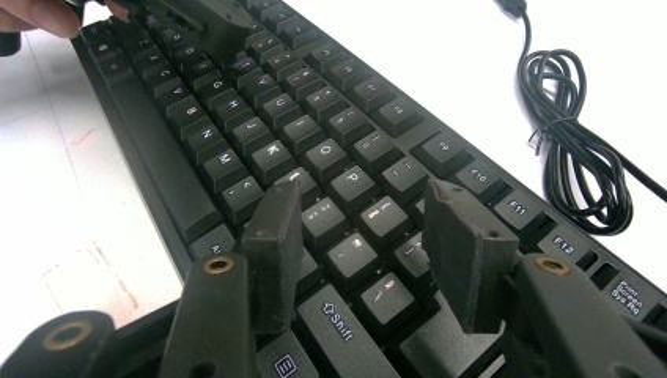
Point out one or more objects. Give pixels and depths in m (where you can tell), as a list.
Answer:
- keyboard (260, 134): 0.154 m
- cable (578, 142)

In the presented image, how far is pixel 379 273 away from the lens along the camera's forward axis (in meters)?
0.120

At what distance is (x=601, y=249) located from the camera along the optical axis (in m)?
0.118

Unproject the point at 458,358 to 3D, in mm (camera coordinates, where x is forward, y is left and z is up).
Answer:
(101, -38, -50)

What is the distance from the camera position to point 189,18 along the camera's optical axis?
0.526ft

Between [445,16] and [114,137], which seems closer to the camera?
[114,137]

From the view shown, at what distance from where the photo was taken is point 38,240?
153 millimetres

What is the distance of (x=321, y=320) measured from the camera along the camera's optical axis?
10.9 cm

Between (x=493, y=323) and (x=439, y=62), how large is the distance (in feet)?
0.583

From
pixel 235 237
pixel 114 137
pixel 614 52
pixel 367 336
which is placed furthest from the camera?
pixel 614 52

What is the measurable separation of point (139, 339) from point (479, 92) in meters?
0.197

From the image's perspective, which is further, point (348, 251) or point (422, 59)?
point (422, 59)

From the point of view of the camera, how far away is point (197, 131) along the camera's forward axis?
0.525 feet

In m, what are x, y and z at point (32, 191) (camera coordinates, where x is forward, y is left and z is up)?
(0.168, 0.149, -0.001)

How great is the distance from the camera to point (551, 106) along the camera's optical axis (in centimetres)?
17.3

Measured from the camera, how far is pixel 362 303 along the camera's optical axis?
0.112 metres

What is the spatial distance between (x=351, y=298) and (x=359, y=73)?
111 mm

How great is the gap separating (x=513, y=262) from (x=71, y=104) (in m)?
0.245
